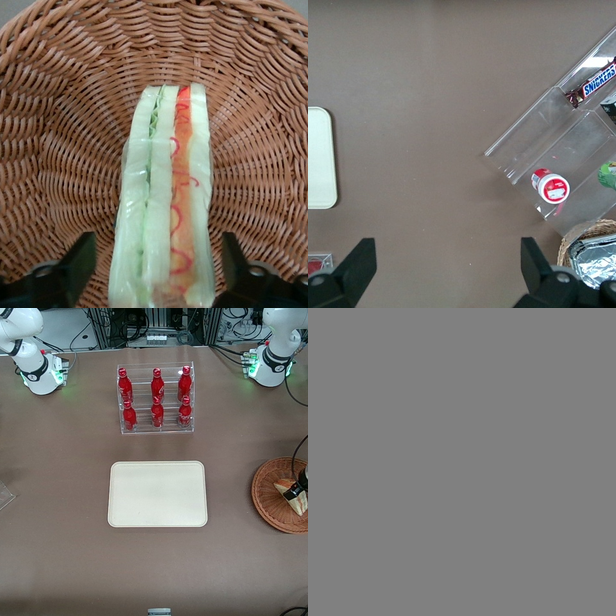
Pixel x=150, y=111 is farther from the camera than the sandwich located at x=165, y=207 by 0.046 m.
Pixel x=7, y=214 is farther from the camera than pixel x=149, y=30 by 0.033 m.
Pixel x=190, y=54 is farther from the camera than pixel x=46, y=281 by 0.091 m.
Pixel x=92, y=153 is farther from the camera than pixel x=161, y=38 by 0.032 m.
